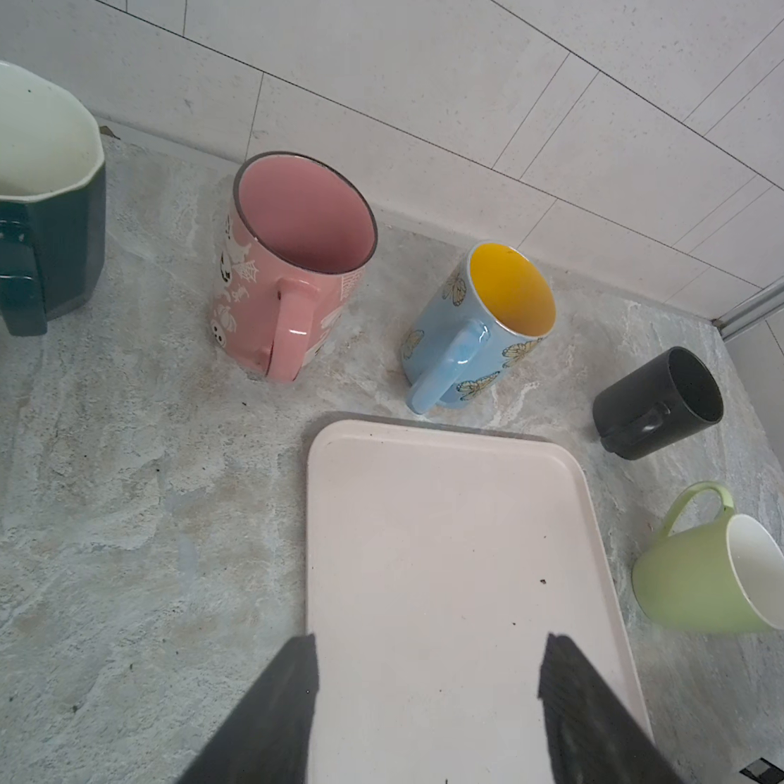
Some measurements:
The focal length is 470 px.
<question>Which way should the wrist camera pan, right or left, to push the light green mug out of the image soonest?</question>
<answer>left</answer>
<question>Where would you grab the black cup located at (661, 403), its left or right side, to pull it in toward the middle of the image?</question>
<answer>left</answer>
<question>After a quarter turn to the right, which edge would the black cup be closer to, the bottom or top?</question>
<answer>bottom</answer>
